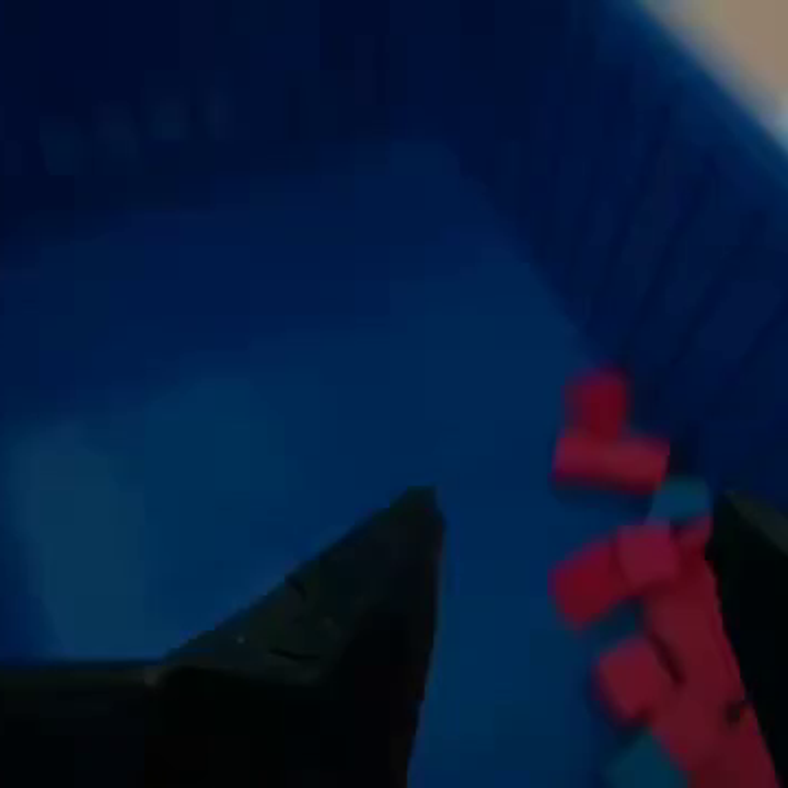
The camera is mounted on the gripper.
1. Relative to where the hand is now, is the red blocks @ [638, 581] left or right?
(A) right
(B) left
A
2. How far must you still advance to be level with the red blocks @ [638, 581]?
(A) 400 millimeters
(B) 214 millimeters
B
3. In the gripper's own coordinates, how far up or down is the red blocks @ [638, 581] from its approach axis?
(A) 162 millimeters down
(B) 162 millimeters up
A
